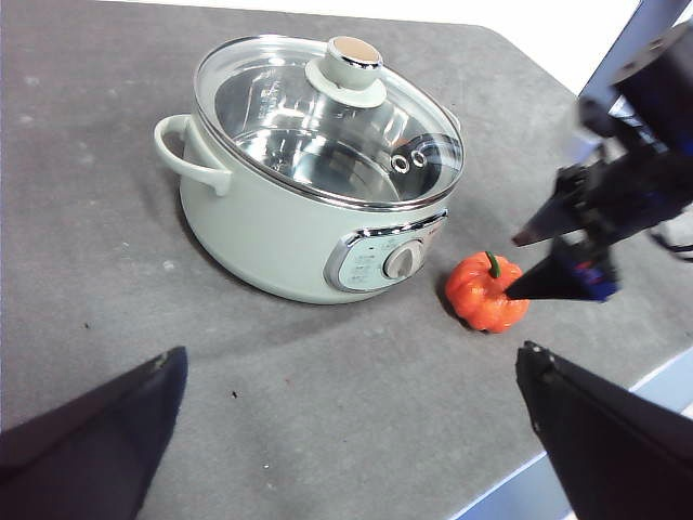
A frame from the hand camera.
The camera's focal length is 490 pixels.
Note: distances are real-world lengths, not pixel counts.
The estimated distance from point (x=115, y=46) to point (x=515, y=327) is 60.2 cm.
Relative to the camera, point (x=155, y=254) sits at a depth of 44.1 cm.
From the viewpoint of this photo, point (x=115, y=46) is 63.5 cm away.
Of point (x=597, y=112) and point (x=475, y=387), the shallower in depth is point (x=597, y=112).
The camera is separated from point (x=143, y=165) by 51.0 cm.
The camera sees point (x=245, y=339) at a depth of 41.1 cm.
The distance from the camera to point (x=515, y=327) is 51.9 cm.
